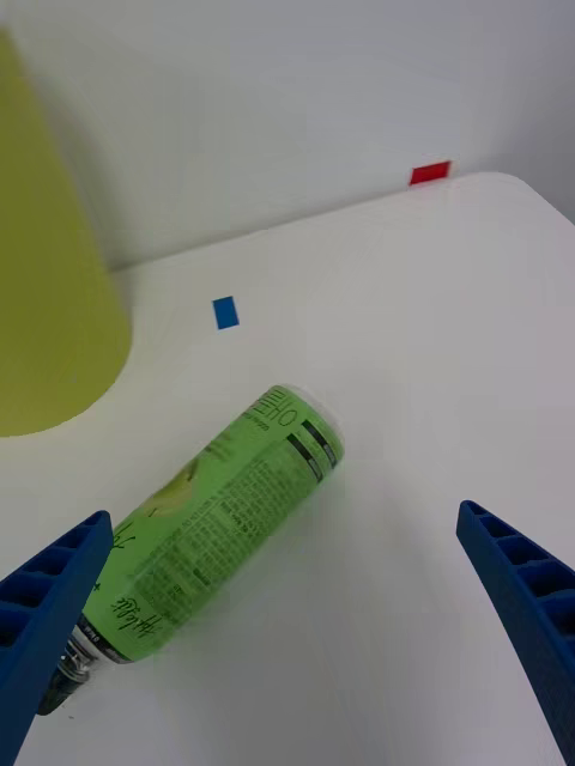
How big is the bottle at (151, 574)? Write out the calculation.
True size ≈ 18.5 cm
Edge pixels: (57, 668), (317, 409)
Apparent size = √((317 - 57)² + (668 - 409)²) = 367 px
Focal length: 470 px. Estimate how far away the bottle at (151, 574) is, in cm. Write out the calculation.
Depth = focal length × true size / apparent size = 470 × 18.5 / 367 = 23.7 cm
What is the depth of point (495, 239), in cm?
43.2
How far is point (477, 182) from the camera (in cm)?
49.0
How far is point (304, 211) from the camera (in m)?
0.49
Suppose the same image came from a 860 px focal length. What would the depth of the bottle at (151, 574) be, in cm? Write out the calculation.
Depth = focal length × true size / apparent size = 860 × 18.5 / 367 = 43.4 cm
